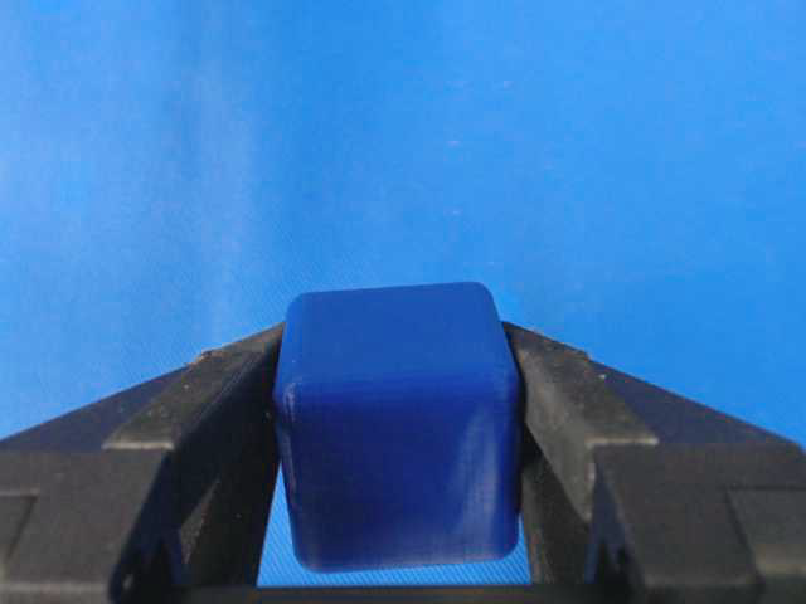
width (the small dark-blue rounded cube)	3.5 cm
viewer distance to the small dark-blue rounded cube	11.7 cm
